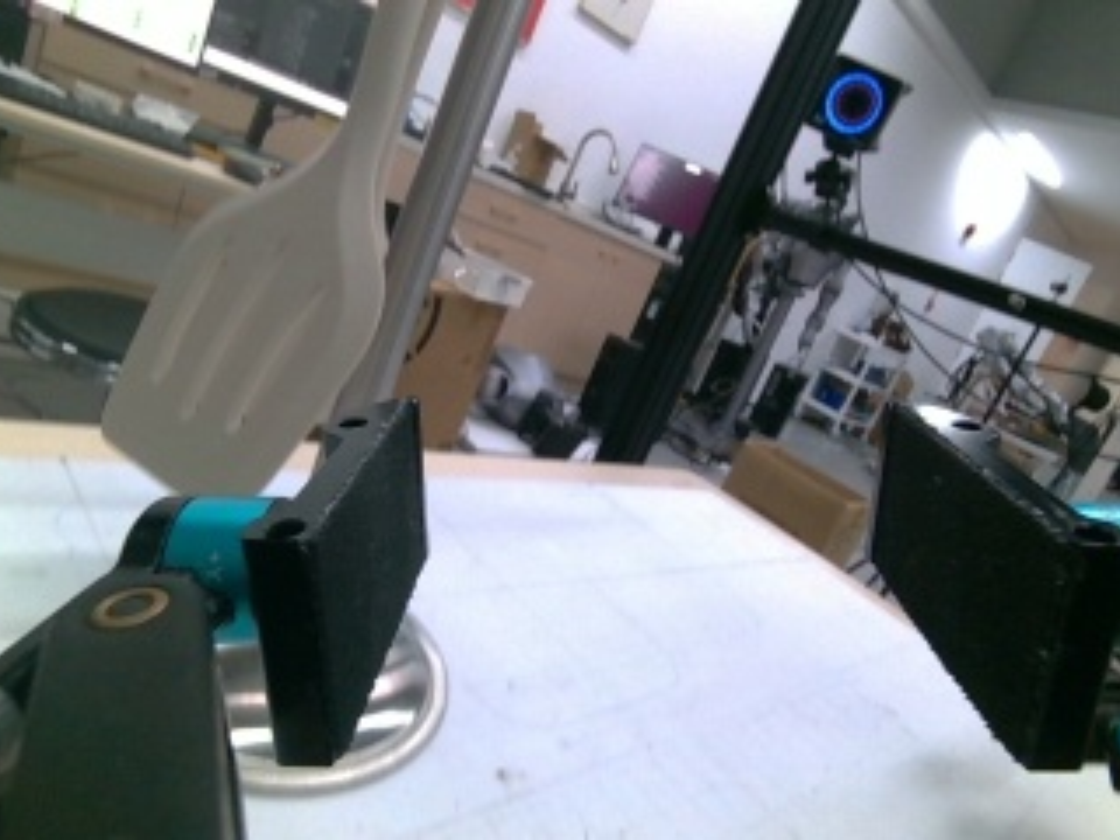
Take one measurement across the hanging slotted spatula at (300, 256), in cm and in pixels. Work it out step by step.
Real span ≈ 12.7 cm
Edge pixels: (158, 476), (402, 99)
Span in pixels = √((402 - 158)² + (476 - 99)²) = 449 px
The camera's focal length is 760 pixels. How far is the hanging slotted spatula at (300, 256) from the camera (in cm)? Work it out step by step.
Depth = focal length × real span / span in pixels = 760 × 12.7 / 449 = 21.5 cm
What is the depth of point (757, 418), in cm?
414.9
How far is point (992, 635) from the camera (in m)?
0.075
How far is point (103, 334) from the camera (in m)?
1.070
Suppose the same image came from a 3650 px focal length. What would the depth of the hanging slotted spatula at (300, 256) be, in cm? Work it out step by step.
Depth = focal length × real span / span in pixels = 3650 × 12.7 / 449 = 103.2 cm
